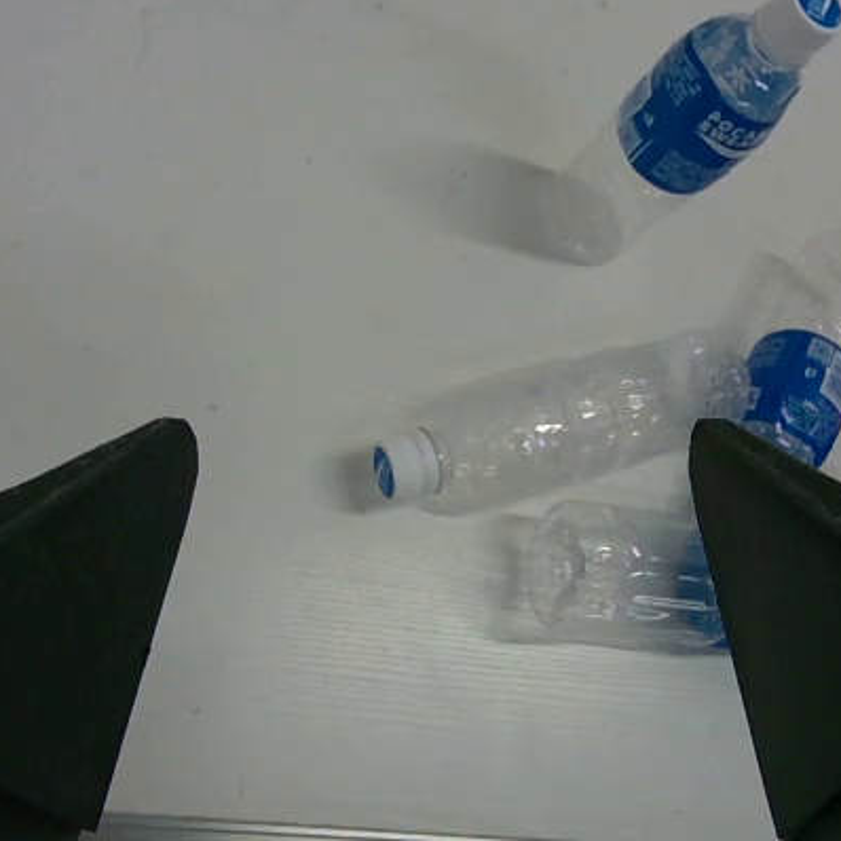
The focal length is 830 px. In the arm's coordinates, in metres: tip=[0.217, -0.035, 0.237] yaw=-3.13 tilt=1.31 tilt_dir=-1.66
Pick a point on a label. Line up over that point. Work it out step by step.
Label: pixel (801, 377)
Going straight down, the gripper lands at: (258, 593)
Gap right in the picture ≈ 0.279 m
Gap up in the picture ≈ 0.122 m
Picture right, in the arm's axes = (cos(yaw), sin(yaw)) = (cos(-3.13), sin(-3.13)) = (-1.000, -0.012)
Picture up, in the arm's axes = (-sin(yaw), cos(yaw)) = (0.012, -1.000)
Move = gap right × picture right + gap up × picture up = 0.279 × (-1.000, -0.012) + 0.122 × (0.012, -1.000) = (-0.278, -0.125) m
Goal = tip + move = (0.217, -0.035) + (-0.278, -0.125) = (-0.061, -0.160) m
Distance to move = √((-0.278)² + (-0.125)²) = 0.305 m
Lined up already (within 0.02 m)? 0.305 ≥ 0.02, so no
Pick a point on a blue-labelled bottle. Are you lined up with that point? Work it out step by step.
Blue-labelled bottle: pixel (694, 117)
Going straight down, the gripper lands at: (258, 593)
Gap right in the picture ≈ 0.157 m
Gap up in the picture ≈ 0.200 m
Picture right, in the arm's axes = (cos(yaw), sin(yaw)) = (cos(-3.13), sin(-3.13)) = (-1.000, -0.012)
Picture up, in the arm's axes = (-sin(yaw), cos(yaw)) = (0.012, -1.000)
Move = gap right × picture right + gap up × picture up = 0.157 × (-1.000, -0.012) + 0.200 × (0.012, -1.000) = (-0.155, -0.202) m
Goal = tip + move = (0.217, -0.035) + (-0.155, -0.202) = (0.062, -0.237) m
Distance to move = √((-0.155)² + (-0.202)²) = 0.255 m
Lined up (within 0.02 m)? 0.255 ≥ 0.02, so no
